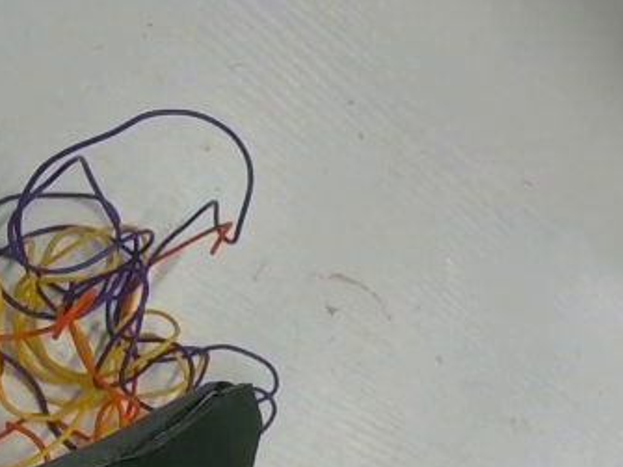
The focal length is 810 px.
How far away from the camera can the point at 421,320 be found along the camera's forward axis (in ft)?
1.248

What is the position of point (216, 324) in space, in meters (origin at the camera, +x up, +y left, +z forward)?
(-0.037, 0.036, 0.338)

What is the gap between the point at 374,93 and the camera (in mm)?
398

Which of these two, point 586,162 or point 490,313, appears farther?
point 586,162

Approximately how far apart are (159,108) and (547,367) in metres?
0.224

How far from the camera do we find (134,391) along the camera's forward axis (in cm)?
31.4

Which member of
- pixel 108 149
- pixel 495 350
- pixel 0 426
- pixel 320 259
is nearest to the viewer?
pixel 0 426

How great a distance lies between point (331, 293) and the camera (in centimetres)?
36.4

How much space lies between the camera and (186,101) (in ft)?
1.169

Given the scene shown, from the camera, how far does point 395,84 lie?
1.328 ft

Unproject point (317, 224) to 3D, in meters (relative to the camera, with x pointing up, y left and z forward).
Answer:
(0.004, -0.004, 0.369)

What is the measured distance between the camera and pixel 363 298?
0.370 metres

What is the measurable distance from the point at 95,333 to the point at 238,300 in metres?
0.057

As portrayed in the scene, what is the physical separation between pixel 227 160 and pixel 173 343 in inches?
3.20

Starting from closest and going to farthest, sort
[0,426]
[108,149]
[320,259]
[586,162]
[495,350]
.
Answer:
1. [0,426]
2. [108,149]
3. [320,259]
4. [495,350]
5. [586,162]

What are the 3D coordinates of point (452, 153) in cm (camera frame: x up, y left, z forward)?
(4.1, -7.2, 41.1)

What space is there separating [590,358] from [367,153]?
16.6 centimetres

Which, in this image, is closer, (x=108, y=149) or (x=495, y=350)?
(x=108, y=149)

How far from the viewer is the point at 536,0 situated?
0.464 m

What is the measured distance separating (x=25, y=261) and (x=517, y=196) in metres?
0.240

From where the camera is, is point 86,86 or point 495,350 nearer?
point 86,86

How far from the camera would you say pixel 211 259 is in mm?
344

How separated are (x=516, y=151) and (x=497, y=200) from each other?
1.28 inches
